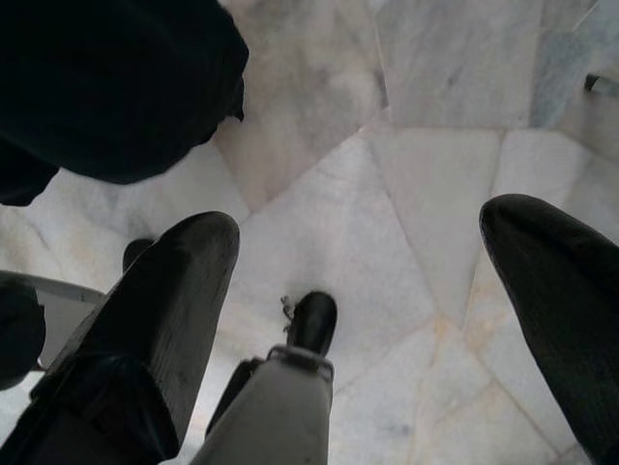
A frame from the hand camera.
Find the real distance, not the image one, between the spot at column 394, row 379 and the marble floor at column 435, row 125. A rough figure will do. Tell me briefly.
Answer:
approx 428 millimetres
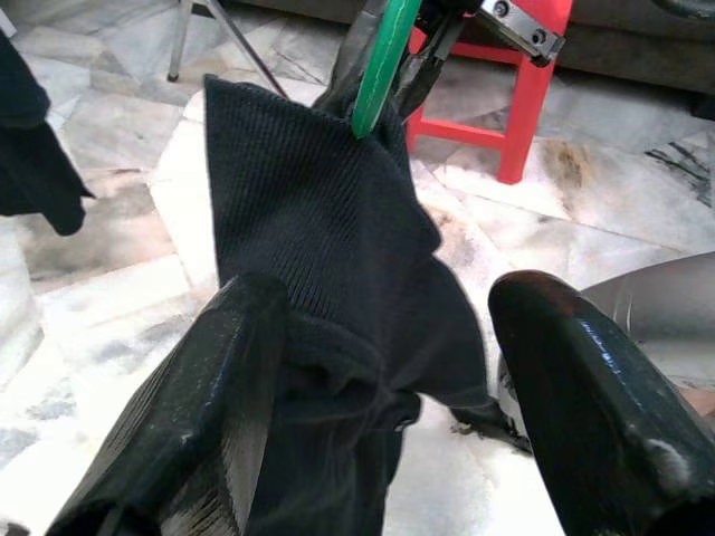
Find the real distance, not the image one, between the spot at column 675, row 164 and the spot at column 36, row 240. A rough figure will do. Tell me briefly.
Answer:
approx 1585 millimetres
